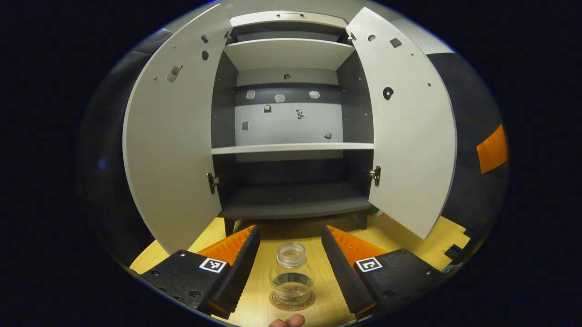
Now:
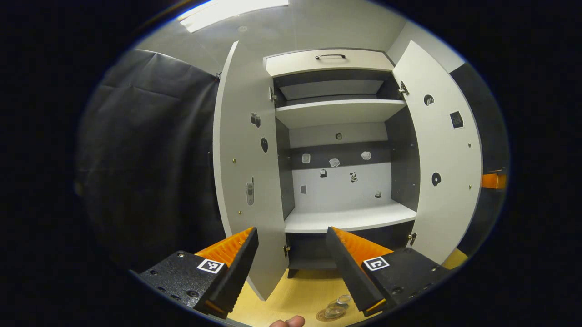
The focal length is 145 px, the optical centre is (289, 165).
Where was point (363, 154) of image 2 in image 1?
[310, 93]
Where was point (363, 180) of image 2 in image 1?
[310, 118]
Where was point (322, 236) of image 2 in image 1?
[266, 181]
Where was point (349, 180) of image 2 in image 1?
[295, 116]
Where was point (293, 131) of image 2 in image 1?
[241, 73]
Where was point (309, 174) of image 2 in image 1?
[253, 109]
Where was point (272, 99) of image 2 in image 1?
[226, 37]
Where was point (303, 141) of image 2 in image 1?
[250, 80]
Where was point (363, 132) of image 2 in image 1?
[312, 75]
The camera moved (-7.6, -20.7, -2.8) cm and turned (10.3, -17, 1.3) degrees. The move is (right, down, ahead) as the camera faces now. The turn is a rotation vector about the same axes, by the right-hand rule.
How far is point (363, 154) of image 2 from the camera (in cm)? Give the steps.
In image 1: (310, 93)
Lens distortion: too large to triangulate
Depth ≈ 60.9 cm
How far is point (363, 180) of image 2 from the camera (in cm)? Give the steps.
In image 1: (310, 118)
Lens distortion: too large to triangulate
Depth ≈ 60.8 cm
